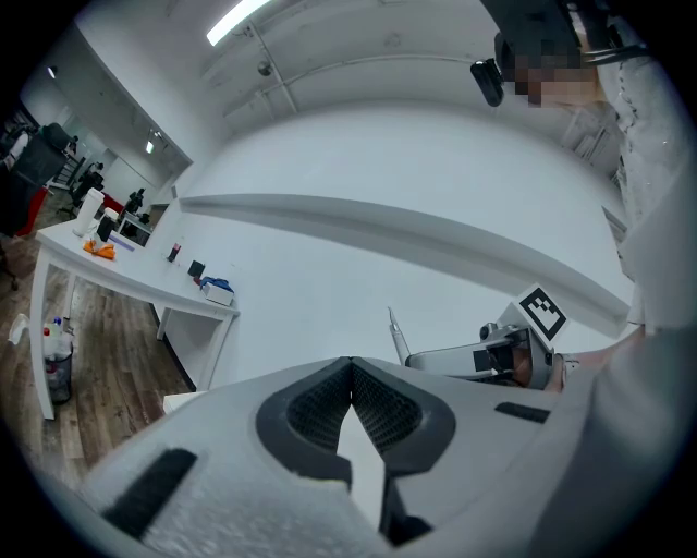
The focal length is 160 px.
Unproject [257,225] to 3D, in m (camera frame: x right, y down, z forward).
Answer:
(-0.675, -0.383, 1.095)

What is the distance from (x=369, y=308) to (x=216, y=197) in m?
1.773

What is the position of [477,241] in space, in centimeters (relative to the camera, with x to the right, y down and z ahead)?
(57.9, -16.0, 62.3)

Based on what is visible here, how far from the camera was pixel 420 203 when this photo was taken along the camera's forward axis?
0.654 meters

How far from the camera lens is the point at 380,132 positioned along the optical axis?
0.961m

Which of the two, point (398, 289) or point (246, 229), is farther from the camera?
point (246, 229)

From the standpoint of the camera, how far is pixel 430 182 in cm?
68.8

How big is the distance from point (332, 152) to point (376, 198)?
602 mm

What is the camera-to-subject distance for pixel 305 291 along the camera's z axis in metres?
0.808

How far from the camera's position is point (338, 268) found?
81.3 centimetres

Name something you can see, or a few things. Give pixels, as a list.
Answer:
- thin utility knife (400, 338)

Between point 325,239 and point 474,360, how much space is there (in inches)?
34.07

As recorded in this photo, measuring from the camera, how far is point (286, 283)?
84.8cm

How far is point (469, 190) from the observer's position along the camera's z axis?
629 mm

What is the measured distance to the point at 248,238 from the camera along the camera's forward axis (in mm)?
1067

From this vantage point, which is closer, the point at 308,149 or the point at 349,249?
the point at 349,249

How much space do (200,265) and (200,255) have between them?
0.612 feet

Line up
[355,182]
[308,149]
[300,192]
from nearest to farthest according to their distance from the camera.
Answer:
[355,182]
[300,192]
[308,149]
